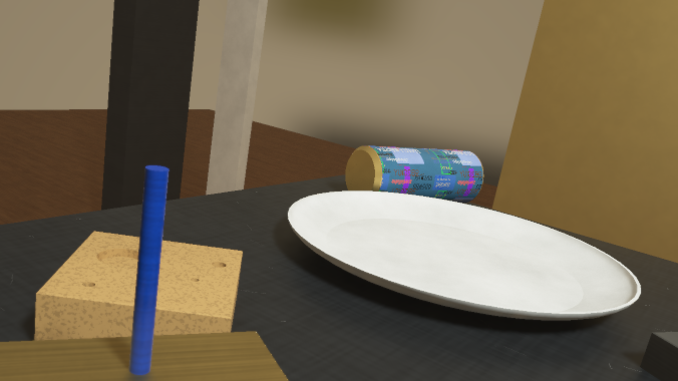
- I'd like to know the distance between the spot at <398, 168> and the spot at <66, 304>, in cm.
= 36.7
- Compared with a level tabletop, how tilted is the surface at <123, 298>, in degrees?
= 1
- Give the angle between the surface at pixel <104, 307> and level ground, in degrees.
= 88
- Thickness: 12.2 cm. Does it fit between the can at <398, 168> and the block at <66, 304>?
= yes
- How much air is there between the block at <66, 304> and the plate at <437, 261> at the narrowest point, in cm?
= 5.6
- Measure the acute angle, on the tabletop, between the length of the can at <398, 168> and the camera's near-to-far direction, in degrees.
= 54
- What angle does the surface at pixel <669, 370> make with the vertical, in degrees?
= 0
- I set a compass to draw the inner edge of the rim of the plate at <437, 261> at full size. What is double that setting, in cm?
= 23.2
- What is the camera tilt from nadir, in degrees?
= 77
